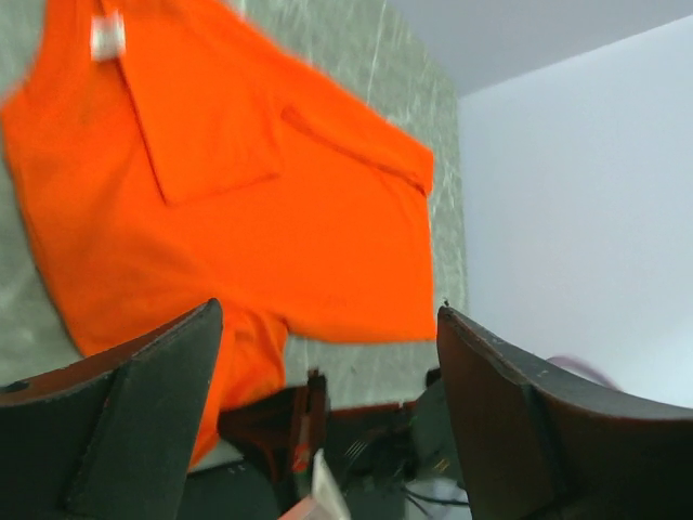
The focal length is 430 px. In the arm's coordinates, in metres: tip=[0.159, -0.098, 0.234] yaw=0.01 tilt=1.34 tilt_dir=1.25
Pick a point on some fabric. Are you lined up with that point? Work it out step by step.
Fabric: at (191, 168)
Spot straight below the gripper: (61, 343)
Gap right in the picture ≈ 0.069 m
Gap up in the picture ≈ 0.155 m
Picture right, in the arm's axes = (cos(yaw), sin(yaw)) = (cos(0.01), sin(0.01)) = (1.000, 0.010)
Picture up, in the arm's axes = (-sin(yaw), cos(yaw)) = (-0.010, 1.000)
Move = gap right × picture right + gap up × picture up = 0.069 × (1.000, 0.010) + 0.155 × (-0.010, 1.000) = (0.067, 0.156) m
Goal = tip + move = (0.159, -0.098) + (0.067, 0.156) = (0.226, 0.058) m
Length of the move = √(0.067² + 0.156²) = 0.170 m
Lined up (within 0.02 m)? 0.170 ≥ 0.02, so no
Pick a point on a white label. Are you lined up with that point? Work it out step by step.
White label: at (106, 27)
Spot straight below the gripper: (61, 343)
Gap right in the picture ≈ -0.022 m, after correcting for the viewing angle (in raw pixels, the point is right of the landing spot)
Gap up in the picture ≈ 0.225 m
Picture right, in the arm's axes = (cos(yaw), sin(yaw)) = (cos(0.01), sin(0.01)) = (1.000, 0.010)
Picture up, in the arm's axes = (-sin(yaw), cos(yaw)) = (-0.010, 1.000)
Move = gap right × picture right + gap up × picture up = -0.022 × (1.000, 0.010) + 0.225 × (-0.010, 1.000) = (-0.024, 0.225) m
Goal = tip + move = (0.159, -0.098) + (-0.024, 0.225) = (0.135, 0.127) m
Length of the move = √((-0.024)² + 0.225²) = 0.226 m
Lined up (within 0.02 m)? 0.226 ≥ 0.02, so no
